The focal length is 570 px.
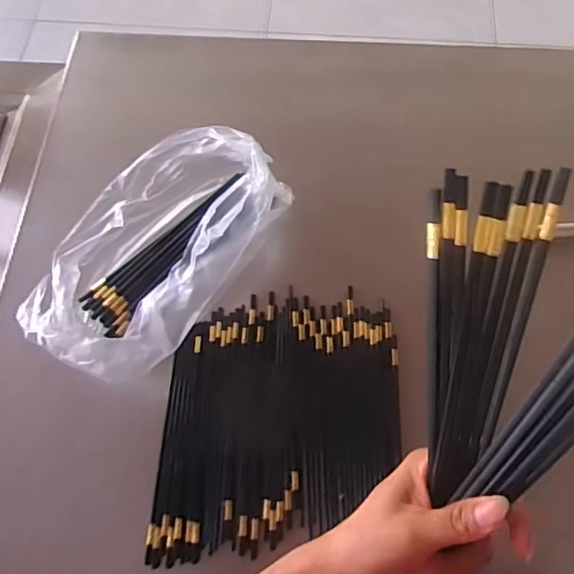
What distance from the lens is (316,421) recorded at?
27.40 inches

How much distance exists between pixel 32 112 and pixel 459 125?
2.203 ft

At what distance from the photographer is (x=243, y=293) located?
0.817 m

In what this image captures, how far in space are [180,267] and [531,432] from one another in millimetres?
491

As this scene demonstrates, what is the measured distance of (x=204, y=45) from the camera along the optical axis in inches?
34.27

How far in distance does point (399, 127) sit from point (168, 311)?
45.6 cm

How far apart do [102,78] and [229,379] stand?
1.632 ft

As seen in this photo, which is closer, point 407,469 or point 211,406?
point 407,469

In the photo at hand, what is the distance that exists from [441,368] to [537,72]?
740mm

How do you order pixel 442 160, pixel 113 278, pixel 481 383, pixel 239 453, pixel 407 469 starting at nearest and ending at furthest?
pixel 481 383 → pixel 407 469 → pixel 239 453 → pixel 113 278 → pixel 442 160

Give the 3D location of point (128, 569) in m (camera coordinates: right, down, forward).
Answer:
(-0.176, 0.323, 0.719)

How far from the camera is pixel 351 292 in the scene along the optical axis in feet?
2.433

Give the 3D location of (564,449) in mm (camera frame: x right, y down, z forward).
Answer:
(157, 92, 310)

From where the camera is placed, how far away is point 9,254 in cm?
82.1

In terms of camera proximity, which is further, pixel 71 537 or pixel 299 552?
pixel 71 537

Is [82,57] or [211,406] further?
[82,57]

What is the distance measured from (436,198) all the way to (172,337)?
17.62 inches

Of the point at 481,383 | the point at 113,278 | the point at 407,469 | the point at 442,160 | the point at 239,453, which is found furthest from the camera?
the point at 442,160

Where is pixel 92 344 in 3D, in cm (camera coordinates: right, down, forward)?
(-20.3, 5.9, 65.2)

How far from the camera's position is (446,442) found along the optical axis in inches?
13.63

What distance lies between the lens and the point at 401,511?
35.1 cm

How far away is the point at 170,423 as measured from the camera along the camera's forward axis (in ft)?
2.343

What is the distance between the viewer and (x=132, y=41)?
89.5cm
